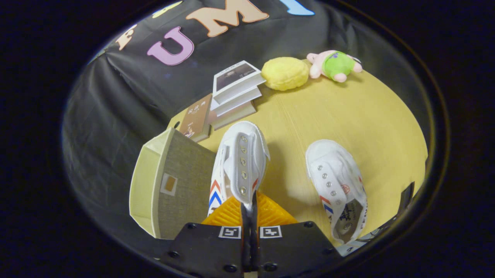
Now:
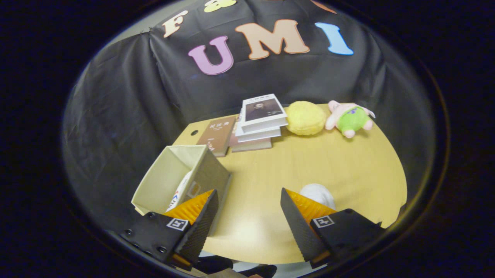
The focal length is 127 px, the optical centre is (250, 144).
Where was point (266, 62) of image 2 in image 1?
[228, 36]
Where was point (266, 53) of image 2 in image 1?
[224, 28]
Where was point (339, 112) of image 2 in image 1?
[320, 59]
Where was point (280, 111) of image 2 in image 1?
[252, 70]
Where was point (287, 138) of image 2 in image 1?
[272, 97]
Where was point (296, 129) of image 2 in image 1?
[278, 84]
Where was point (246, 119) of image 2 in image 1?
[218, 88]
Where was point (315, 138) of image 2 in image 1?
[304, 90]
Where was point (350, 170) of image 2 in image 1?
[358, 117]
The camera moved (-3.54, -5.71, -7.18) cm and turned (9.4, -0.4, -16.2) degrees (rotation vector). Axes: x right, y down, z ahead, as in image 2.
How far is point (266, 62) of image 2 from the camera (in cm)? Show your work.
Match in image 1: (228, 36)
Lens distortion: too large to triangulate
Depth by eye ~ 59.2 cm
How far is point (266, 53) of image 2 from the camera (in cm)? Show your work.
Match in image 1: (224, 28)
Lens distortion: too large to triangulate
Depth by eye ~ 54.0 cm
